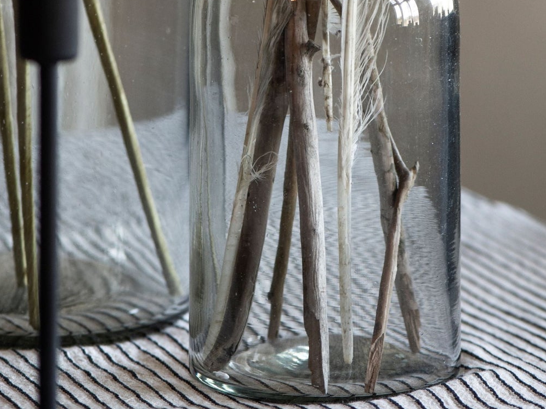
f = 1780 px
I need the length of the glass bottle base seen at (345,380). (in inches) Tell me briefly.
About 4.1 inches, I think.
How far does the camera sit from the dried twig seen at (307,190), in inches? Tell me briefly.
Looks like 26.4 inches.
